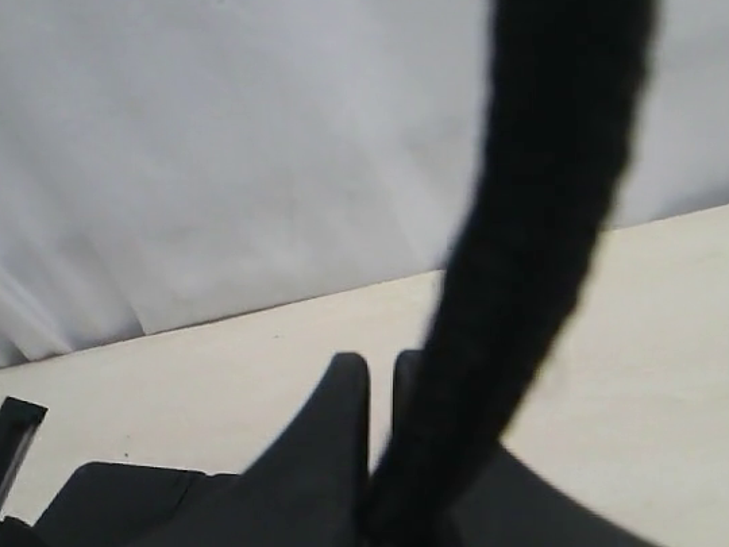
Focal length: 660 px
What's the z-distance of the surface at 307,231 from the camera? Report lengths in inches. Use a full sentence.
The z-distance from the camera to the surface at 307,231 is 21.6 in.
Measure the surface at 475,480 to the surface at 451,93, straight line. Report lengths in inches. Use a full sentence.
The segment joining the surface at 475,480 and the surface at 451,93 has a length of 16.3 in.
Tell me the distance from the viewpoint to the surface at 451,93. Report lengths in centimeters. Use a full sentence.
From the lens, the surface at 451,93 is about 46.1 cm away.
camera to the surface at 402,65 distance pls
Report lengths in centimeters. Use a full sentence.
From the lens, the surface at 402,65 is about 45.4 cm away.
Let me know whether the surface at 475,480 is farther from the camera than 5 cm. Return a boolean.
True
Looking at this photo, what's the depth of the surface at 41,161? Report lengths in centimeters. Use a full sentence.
In camera coordinates, the surface at 41,161 has a depth of 55.5 cm.
